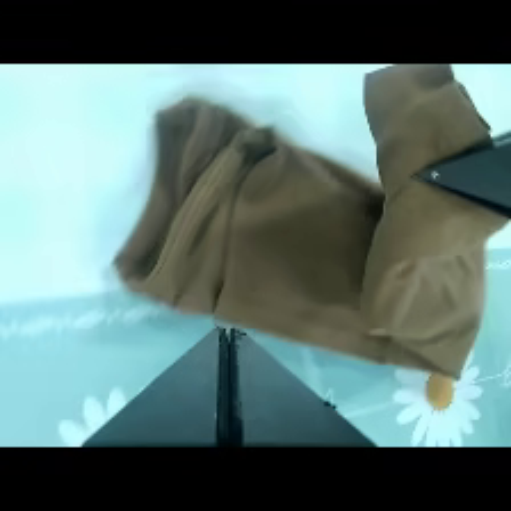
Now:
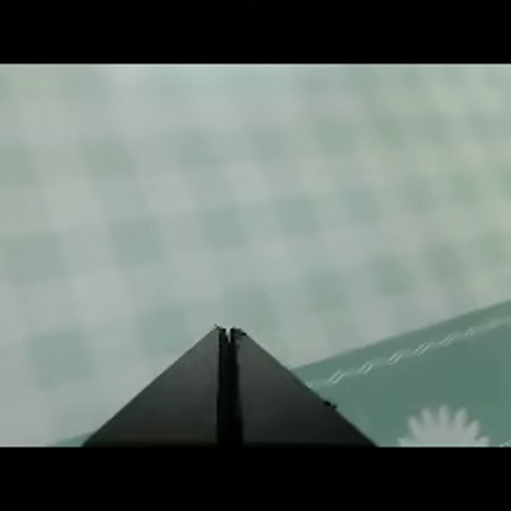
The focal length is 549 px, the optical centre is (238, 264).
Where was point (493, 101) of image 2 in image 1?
out of view
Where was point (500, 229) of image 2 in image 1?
out of view
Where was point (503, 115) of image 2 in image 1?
out of view
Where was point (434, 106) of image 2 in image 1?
out of view
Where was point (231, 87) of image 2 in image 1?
out of view
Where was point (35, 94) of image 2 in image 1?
out of view
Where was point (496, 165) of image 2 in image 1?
out of view
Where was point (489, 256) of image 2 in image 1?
out of view
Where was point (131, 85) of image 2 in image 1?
out of view
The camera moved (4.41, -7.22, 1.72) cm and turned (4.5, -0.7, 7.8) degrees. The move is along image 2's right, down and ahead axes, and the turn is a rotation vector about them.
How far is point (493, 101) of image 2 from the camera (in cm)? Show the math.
Same point in image 1: out of view, so can't triangulate
Estimated depth ≈ 67.5 cm
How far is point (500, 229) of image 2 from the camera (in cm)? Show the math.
Same point in image 1: out of view, so can't triangulate
Estimated depth ≈ 62.1 cm
